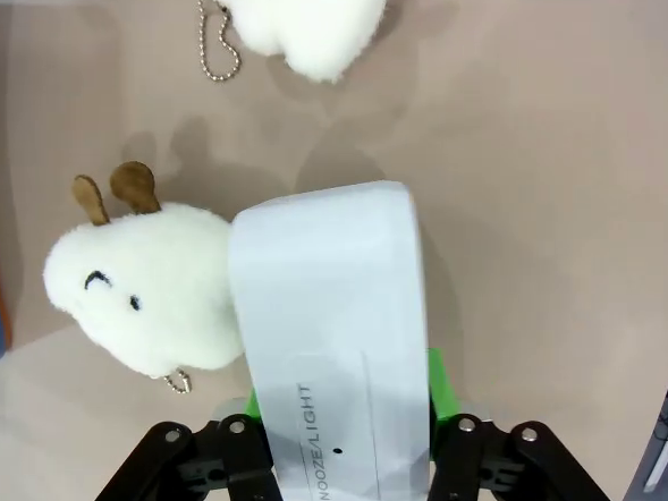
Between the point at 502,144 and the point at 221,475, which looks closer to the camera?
the point at 221,475

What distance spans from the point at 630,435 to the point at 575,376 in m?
0.06

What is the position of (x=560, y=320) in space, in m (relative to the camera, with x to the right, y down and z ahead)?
(0.100, 0.030, 0.160)

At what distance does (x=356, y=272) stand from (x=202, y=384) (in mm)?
140

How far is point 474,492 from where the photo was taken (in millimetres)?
76

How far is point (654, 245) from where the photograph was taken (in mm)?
145

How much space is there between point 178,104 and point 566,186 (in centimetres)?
16.5

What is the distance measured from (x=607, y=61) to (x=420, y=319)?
0.450 feet

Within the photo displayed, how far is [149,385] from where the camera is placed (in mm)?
201

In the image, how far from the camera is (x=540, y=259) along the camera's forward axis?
15.5 centimetres

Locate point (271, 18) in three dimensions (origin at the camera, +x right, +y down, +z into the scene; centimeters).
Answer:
(-2.0, -7.5, 11.7)

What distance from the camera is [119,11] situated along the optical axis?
0.503 ft

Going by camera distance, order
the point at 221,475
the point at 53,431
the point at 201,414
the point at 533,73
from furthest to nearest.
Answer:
1. the point at 53,431
2. the point at 201,414
3. the point at 533,73
4. the point at 221,475

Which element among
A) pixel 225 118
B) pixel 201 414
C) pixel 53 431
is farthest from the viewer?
pixel 53 431

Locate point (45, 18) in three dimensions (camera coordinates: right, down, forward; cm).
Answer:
(-15.7, -12.9, 15.8)

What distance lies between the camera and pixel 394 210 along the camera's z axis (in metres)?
0.09

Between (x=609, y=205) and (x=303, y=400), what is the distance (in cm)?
14.4

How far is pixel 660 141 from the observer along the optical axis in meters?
0.13

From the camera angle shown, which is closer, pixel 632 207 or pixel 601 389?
pixel 632 207

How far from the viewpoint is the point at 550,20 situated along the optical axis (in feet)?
0.43

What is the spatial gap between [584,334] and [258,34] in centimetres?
18.1

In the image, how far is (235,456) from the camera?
0.09m

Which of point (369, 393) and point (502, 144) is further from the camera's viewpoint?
point (502, 144)
